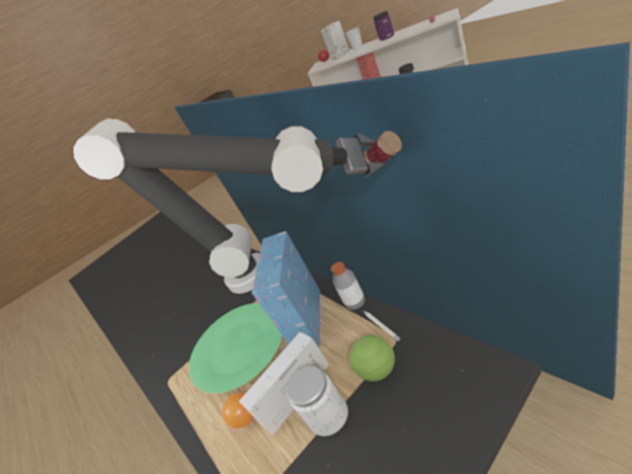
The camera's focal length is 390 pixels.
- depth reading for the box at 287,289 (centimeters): 78.6
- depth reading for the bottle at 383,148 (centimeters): 92.6
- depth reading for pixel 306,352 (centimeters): 76.2
